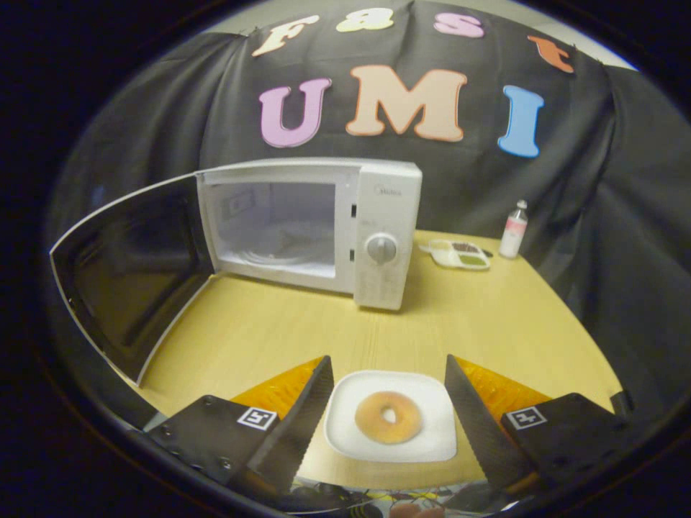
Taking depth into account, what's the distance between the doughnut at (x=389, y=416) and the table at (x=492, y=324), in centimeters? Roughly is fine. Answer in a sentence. The real-world distance between the doughnut at (x=389, y=416) and the table at (x=492, y=324) is approximately 27 cm.
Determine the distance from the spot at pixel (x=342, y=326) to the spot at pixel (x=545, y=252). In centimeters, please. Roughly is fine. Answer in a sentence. A straight line from the spot at pixel (x=342, y=326) to the spot at pixel (x=545, y=252) would be 87 cm long.
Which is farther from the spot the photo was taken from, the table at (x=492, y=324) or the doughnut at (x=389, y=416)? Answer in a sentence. Between the table at (x=492, y=324) and the doughnut at (x=389, y=416), the greater distance from the camera belongs to the table.
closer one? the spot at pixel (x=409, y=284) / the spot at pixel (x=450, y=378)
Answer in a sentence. Of the spot at pixel (x=409, y=284) and the spot at pixel (x=450, y=378), the camera is closer to the spot at pixel (x=450, y=378).
